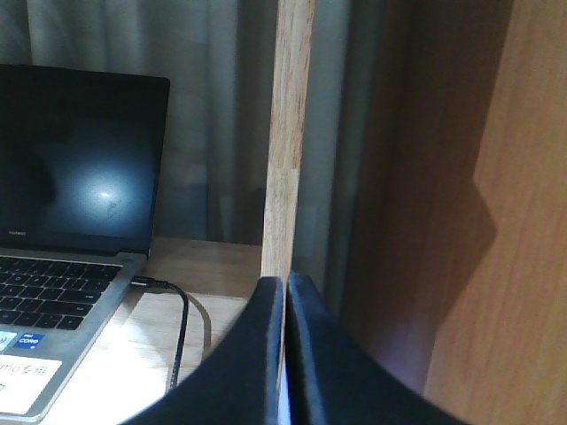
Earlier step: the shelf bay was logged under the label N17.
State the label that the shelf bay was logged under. The shelf bay was logged under the label N17.
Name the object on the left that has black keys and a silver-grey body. It is an open laptop.
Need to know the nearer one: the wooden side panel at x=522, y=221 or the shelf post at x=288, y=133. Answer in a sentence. Between the wooden side panel at x=522, y=221 and the shelf post at x=288, y=133, the one closer to the camera is the shelf post.
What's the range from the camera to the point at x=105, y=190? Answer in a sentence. The image puts the point at x=105, y=190 at a depth of 53.7 centimetres.
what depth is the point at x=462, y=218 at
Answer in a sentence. Looking through the camera, the point at x=462, y=218 is about 38.0 centimetres away.
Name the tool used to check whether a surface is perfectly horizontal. A spirit level
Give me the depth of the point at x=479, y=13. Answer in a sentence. From the viewpoint of this photo, the point at x=479, y=13 is 37.2 centimetres away.
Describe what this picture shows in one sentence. An open laptop with a dark screen sits on a light wooden surface with a cable at its side, next to a wooden post and a wooden panel, with dark gripper fingers at the bottom edge.
